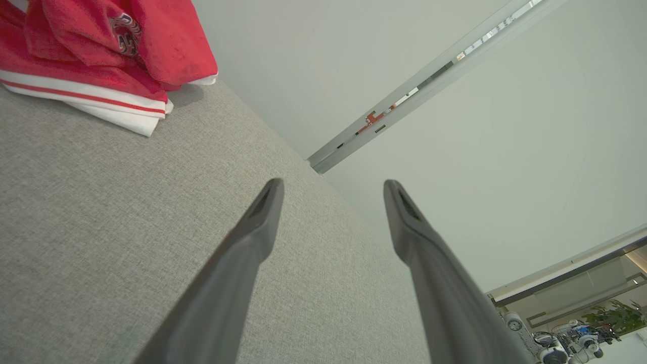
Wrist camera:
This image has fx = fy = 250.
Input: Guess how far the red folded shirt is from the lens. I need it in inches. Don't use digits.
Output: Seven inches
